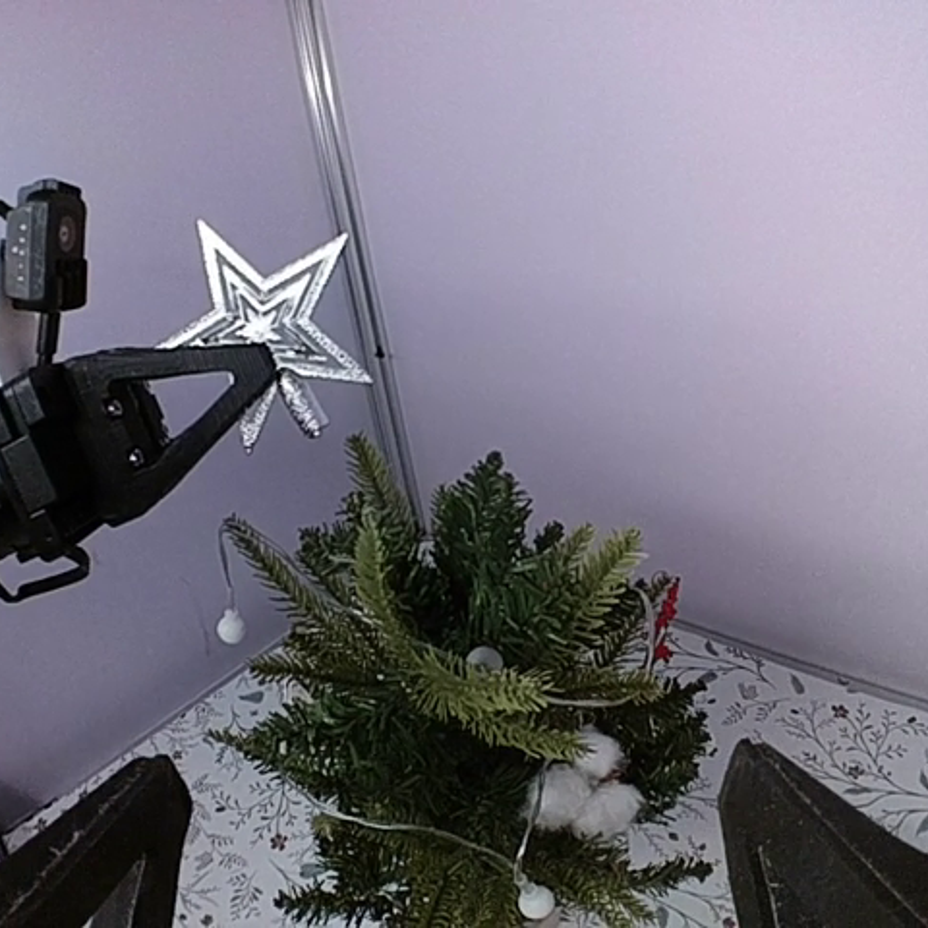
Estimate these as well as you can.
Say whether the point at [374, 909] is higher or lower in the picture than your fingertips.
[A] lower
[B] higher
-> A
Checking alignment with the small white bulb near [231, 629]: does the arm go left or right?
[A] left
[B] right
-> A
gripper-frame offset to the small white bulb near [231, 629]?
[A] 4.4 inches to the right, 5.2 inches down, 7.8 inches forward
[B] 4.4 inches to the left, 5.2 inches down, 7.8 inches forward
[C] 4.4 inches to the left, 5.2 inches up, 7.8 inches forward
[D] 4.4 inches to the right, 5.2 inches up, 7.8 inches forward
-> B
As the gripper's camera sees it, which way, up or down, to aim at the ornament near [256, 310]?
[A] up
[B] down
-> A
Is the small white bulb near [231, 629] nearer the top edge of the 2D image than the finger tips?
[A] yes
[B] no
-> A
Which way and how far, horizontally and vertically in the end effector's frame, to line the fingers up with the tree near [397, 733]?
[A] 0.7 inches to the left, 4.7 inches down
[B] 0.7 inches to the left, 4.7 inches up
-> A
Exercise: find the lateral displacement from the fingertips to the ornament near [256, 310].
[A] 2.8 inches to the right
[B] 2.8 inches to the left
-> B
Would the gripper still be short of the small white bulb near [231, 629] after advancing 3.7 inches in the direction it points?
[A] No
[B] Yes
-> B
